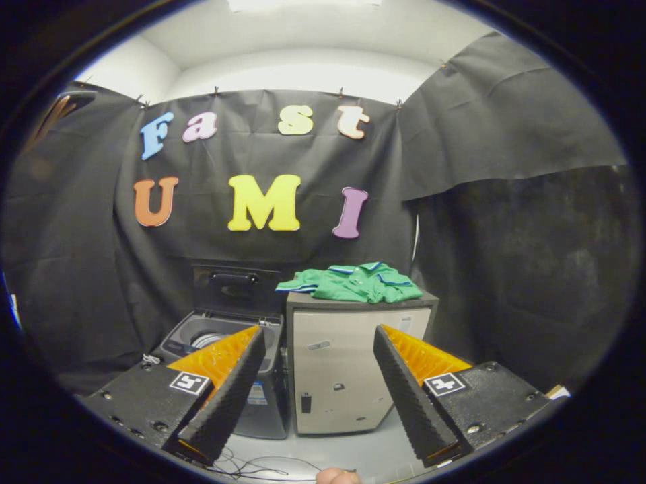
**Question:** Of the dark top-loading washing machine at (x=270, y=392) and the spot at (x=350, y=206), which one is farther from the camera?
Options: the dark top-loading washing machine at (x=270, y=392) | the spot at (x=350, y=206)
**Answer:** the spot at (x=350, y=206)

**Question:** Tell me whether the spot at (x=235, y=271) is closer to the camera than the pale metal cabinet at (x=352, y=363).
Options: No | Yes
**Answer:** No

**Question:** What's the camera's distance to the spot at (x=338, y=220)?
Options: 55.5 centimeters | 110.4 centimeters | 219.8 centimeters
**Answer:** 110.4 centimeters

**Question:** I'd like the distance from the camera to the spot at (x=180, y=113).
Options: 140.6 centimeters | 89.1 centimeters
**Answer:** 89.1 centimeters

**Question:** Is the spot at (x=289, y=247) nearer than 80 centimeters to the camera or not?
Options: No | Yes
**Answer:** No

